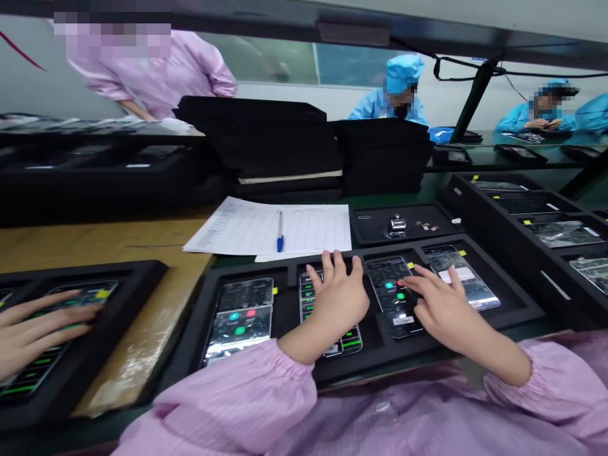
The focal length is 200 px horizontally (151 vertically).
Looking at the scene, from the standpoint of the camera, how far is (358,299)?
255 mm

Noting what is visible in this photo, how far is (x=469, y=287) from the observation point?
0.271 m

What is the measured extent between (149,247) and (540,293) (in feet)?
2.337

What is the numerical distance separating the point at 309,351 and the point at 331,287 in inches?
3.73

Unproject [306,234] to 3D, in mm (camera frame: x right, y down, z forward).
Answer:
(9, 19, 471)

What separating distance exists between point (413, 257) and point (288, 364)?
26.9cm

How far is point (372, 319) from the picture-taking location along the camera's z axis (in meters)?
0.273

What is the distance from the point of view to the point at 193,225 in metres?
0.560

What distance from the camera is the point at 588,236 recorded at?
229 millimetres

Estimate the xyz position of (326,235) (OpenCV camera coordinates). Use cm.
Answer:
(5.0, 2.2, 45.9)

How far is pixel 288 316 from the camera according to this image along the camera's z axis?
319mm

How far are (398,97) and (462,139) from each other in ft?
1.541

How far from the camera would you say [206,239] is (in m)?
0.477

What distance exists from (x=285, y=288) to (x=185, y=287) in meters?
0.157

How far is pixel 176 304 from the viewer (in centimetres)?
38.2

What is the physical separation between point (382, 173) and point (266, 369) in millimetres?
576

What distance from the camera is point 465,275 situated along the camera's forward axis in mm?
287

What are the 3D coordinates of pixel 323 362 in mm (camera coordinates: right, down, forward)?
(24, 218, 253)
